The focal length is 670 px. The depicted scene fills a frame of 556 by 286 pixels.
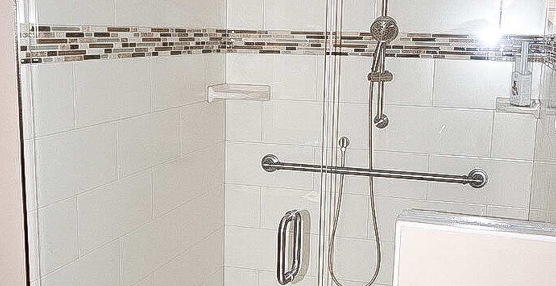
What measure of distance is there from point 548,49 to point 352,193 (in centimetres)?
80

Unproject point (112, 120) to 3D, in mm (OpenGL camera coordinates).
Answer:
(-453, 61, -1834)

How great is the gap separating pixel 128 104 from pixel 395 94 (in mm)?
898

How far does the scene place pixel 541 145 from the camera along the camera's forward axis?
2039 millimetres

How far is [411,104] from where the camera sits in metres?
2.26

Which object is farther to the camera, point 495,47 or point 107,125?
point 495,47

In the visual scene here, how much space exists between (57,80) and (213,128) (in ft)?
2.85

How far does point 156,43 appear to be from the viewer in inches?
80.0

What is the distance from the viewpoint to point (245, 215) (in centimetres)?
252

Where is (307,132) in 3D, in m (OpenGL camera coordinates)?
(0.11, 0.04, -2.41)

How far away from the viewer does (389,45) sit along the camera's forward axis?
2.24 metres

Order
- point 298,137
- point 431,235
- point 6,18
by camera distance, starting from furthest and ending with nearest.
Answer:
point 298,137
point 6,18
point 431,235

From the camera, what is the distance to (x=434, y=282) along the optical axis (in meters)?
1.17

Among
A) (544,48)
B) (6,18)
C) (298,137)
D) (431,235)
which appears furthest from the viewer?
(298,137)

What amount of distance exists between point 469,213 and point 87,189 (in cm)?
121

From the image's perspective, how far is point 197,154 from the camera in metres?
2.33

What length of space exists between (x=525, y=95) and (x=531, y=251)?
3.58 ft

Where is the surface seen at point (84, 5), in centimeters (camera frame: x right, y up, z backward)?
(-48, 34, -168)

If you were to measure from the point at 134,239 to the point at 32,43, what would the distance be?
69cm

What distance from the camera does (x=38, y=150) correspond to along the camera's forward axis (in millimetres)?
1622

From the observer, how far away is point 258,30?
7.98 feet

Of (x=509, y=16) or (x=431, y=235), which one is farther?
(x=509, y=16)
